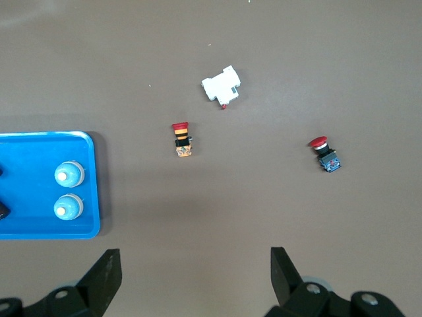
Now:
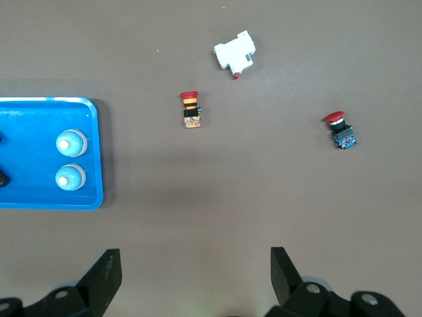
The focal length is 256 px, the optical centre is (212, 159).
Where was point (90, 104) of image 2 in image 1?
[86, 137]
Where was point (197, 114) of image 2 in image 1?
[188, 143]
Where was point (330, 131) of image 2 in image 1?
[316, 155]
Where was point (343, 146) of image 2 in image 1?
[328, 170]
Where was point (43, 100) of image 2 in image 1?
[43, 134]
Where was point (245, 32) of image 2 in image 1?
[230, 66]
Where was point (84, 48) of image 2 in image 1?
[81, 85]
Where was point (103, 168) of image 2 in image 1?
[100, 197]
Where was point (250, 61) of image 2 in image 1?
[236, 93]
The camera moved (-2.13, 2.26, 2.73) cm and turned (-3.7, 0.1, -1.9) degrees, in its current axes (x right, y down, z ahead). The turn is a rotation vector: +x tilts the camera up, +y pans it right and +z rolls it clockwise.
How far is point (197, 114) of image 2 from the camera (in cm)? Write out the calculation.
In image 1: (188, 143)
Lens distortion: small
Without the rotation = (188, 143) rotated by (3.7, -0.1, 1.9) degrees = (188, 126)
Disparity in y = 126 - 114 = 12 px
Pixels from centre = 126 - 159 = -33 px
Depth = (focal length * move down - pixels from centre * move ahead) / disparity = (256 * 2.26 - (-33) * 2.73) / 12 = (578.56 - (-90.09)) / 12 = 668.65 / 12 = 55.7 cm
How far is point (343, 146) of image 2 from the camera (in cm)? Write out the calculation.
In image 1: (328, 170)
Lens distortion: small
Without the rotation = (328, 170) rotated by (3.7, -0.1, 1.9) degrees = (327, 157)
Disparity in x = 327 - 343 = -16 px
Pixels from centre = 327 - 212 = 115 px
Depth = (focal length * move right - pixels from centre * move ahead) / disparity = (256 * (-2.13) - 115 * 2.73) / (-16) = (-545.28 - 313.95) / (-16) = -859.23 / (-16) = 53.7 cm
